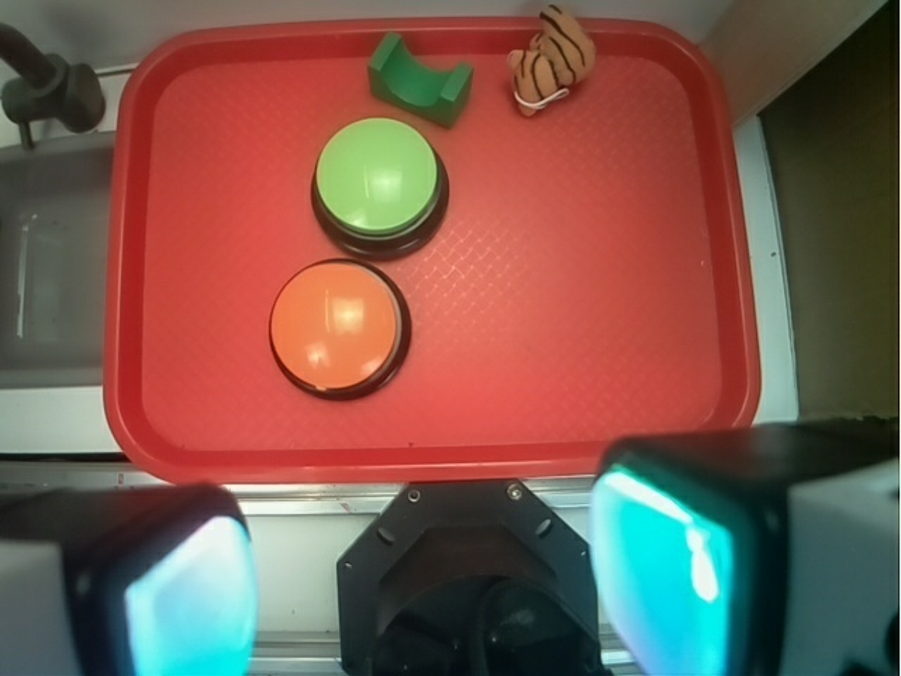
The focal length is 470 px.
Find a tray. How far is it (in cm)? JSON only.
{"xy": [591, 354], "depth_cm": 29.4}
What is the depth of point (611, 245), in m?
0.300
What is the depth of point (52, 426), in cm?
29.0
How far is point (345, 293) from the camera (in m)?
0.259
